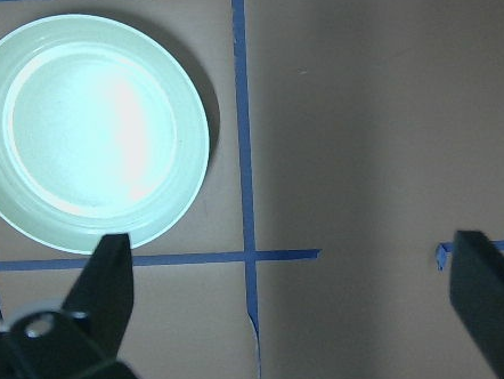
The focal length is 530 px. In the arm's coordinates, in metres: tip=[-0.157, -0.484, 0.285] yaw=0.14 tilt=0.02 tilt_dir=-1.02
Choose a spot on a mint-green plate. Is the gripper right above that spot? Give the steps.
Mint-green plate: pixel (87, 138)
Going straight down, the gripper lands at: (270, 87)
Gap right in the image ~ -0.153 m
Gap up in the image ~ -0.040 m
Image right, in the arm's axes = (cos(yaw), sin(yaw)) = (cos(0.14), sin(0.14)) = (0.990, 0.140)
Image up, in the arm's axes = (-sin(yaw), cos(yaw)) = (-0.140, 0.990)
Move = gap right * image right + gap up * image up = -0.153 * (0.990, 0.140) + (-0.040) * (-0.140, 0.990) = (-0.146, -0.061) m
Target = tip + move = (-0.157, -0.484) + (-0.146, -0.061) = (-0.303, -0.545) m
Length of the move = sqrt((-0.146)**2 + (-0.061)**2) = 0.158 m
Lined up (within 0.02 m)? 0.158 >= 0.02, so no
